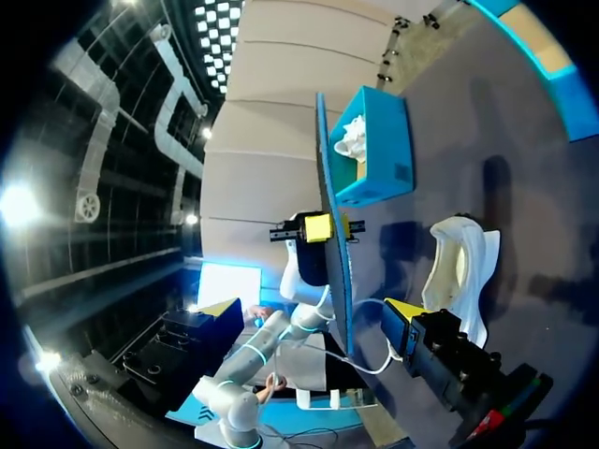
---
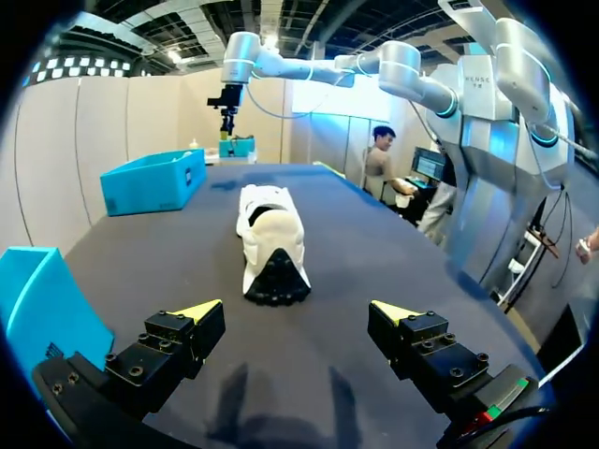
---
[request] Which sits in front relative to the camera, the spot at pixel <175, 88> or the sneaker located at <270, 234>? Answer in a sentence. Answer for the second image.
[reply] It looks like the sneaker located at <270, 234> is nearer.
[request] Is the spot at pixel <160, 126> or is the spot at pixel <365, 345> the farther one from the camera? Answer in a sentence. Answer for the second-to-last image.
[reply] The more distant is the spot at pixel <160, 126>.
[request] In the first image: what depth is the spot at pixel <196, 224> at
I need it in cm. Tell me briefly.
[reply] Somewhere near 534.2cm.
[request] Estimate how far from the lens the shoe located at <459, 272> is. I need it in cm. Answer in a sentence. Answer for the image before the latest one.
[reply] The depth is 26.1cm.
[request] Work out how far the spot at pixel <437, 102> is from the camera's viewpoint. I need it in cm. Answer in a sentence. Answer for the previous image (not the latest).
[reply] Its depth is about 32.8cm.
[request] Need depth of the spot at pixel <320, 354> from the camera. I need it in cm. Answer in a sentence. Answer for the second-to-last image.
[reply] The camera is 90.2cm from the spot at pixel <320, 354>.
